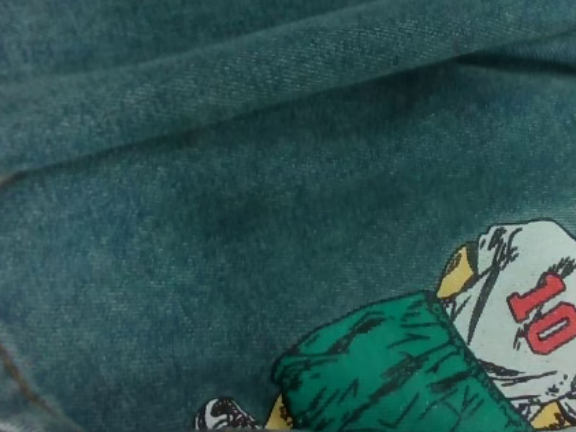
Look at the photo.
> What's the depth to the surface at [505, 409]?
around 22.1 centimetres
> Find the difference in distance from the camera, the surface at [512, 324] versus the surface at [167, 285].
around 3.7 centimetres
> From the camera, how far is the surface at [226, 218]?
around 20.4 centimetres
